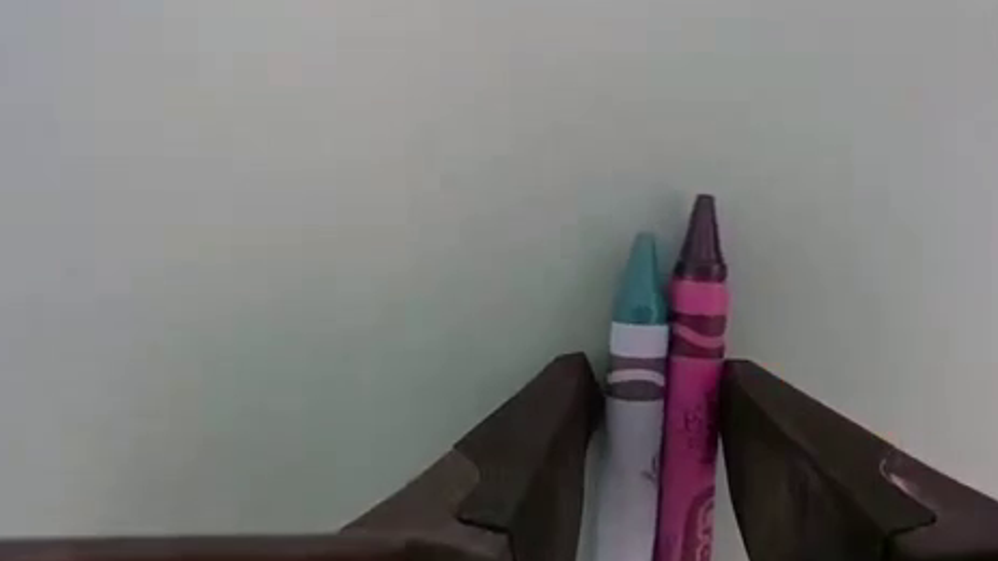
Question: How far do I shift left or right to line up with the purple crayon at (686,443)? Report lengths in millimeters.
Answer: Right: 5 millimeters

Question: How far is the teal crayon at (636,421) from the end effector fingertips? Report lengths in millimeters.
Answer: 10 millimeters

